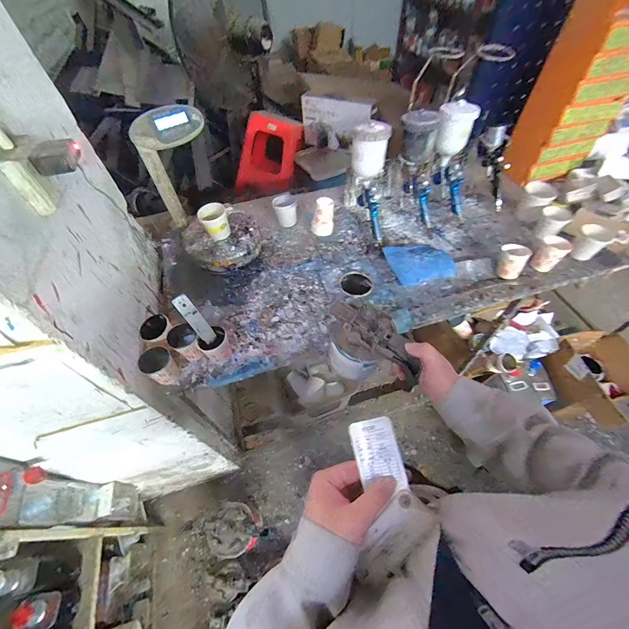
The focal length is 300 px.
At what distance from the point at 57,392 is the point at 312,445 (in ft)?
3.342

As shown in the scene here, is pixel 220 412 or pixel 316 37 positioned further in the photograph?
pixel 316 37

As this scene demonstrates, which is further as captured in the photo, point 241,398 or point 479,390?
point 241,398

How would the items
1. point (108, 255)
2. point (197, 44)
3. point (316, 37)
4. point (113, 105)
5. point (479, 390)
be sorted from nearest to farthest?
point (479, 390) → point (108, 255) → point (113, 105) → point (197, 44) → point (316, 37)

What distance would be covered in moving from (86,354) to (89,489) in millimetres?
616

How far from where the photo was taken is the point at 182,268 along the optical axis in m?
0.868

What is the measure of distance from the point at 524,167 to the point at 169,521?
1824 mm

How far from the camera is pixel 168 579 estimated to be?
101.3 cm

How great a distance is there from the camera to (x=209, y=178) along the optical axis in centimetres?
159.7

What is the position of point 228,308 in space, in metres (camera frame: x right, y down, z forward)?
(-0.229, -0.016, 0.805)

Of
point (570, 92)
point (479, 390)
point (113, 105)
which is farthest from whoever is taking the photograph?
point (113, 105)

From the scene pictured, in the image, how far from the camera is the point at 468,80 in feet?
3.181

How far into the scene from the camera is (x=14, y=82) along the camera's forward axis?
0.461m

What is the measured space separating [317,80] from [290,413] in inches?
77.57

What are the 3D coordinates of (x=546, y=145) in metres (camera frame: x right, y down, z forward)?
(0.712, -0.519, 0.925)

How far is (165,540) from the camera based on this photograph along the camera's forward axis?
108.4 cm

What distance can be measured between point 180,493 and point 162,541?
195 mm

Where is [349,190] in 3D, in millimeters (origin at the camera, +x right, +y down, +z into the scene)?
(115, -403, 978)

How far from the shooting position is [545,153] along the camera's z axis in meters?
0.955

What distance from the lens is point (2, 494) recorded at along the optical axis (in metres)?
0.605

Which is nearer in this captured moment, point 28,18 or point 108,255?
point 108,255

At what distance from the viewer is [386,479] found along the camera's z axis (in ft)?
1.084

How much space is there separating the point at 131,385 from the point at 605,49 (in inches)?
51.97
